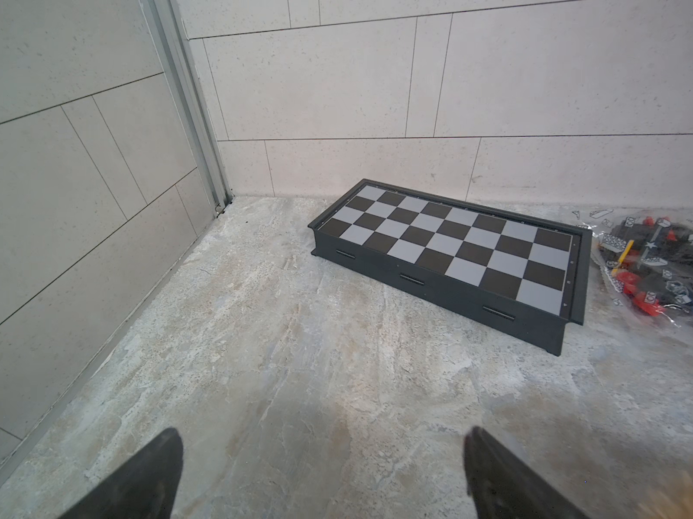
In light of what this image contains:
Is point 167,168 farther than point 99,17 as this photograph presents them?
Yes

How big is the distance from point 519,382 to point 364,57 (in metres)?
0.372

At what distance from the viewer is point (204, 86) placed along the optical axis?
0.419 m

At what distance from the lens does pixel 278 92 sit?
412mm

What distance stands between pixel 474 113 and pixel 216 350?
40.3 cm

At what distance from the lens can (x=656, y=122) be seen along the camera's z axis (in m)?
0.381

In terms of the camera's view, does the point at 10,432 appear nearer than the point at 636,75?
Yes

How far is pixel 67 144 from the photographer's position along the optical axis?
0.892 feet

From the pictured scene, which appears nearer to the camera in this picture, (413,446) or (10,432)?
(413,446)

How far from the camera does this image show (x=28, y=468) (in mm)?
177

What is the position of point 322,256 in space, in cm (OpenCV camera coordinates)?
(-3.1, -0.1, 34.3)

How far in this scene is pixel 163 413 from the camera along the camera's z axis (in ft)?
0.680

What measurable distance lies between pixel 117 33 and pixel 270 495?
0.460 m

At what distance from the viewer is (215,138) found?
1.501 feet

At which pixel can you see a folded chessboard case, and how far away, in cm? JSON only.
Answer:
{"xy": [446, 251], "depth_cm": 28.6}

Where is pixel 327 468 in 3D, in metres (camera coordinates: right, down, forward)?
(-0.013, 0.128, 0.182)

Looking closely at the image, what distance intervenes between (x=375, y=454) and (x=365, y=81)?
1.290ft

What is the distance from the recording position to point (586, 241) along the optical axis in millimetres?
290
